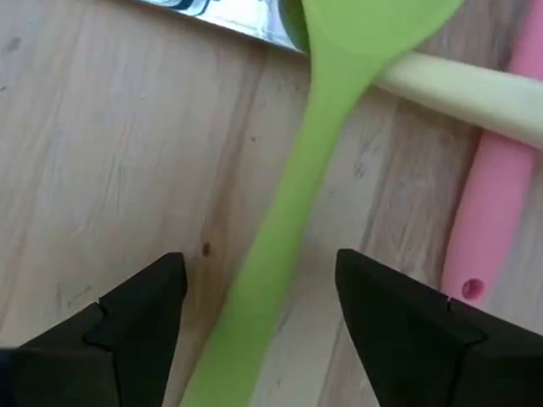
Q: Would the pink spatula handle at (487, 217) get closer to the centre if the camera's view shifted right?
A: yes
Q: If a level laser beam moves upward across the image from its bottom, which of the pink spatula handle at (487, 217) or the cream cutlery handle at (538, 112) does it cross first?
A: the pink spatula handle
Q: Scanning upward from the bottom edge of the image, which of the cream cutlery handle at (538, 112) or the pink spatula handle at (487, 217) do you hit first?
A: the pink spatula handle
